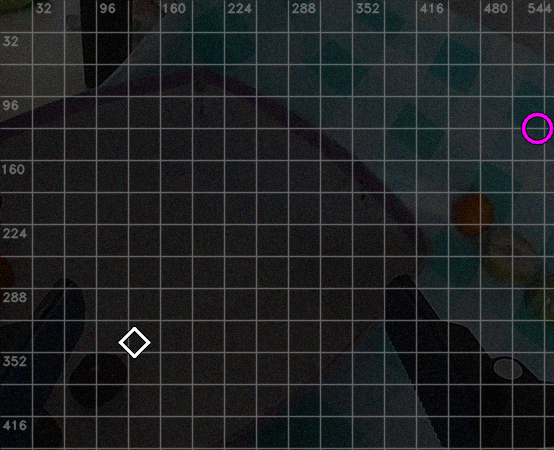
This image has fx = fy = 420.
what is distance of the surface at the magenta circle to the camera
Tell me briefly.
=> 411 mm or so.
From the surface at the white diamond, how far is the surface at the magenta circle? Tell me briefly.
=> 466 mm or so.
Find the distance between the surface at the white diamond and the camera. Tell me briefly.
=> Looks like 286 mm.
